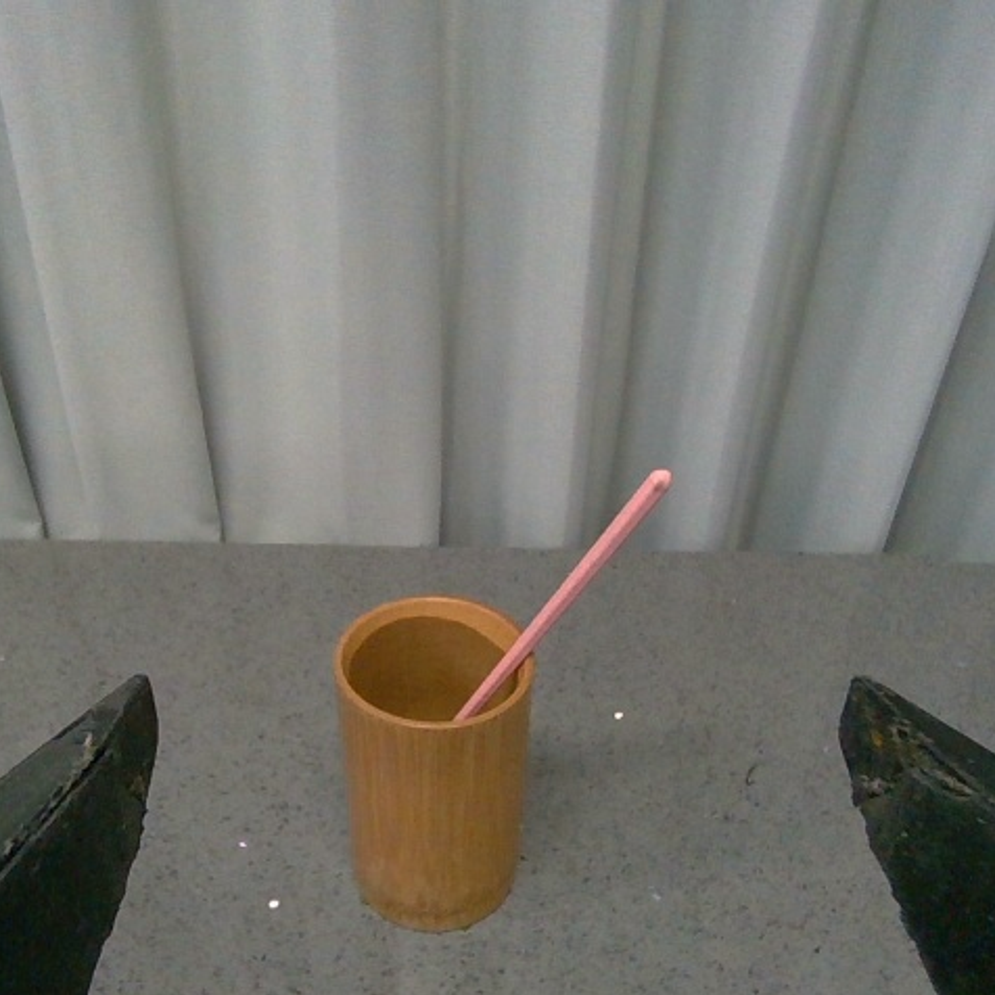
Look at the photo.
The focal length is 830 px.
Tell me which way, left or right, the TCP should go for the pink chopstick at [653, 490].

right

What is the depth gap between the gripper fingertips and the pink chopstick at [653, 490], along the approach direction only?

approximately 18.7 cm

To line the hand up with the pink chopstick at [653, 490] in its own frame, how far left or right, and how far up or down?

7.7 cm right, 7.3 cm down

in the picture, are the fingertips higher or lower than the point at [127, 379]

lower

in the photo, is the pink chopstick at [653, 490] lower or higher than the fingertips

higher

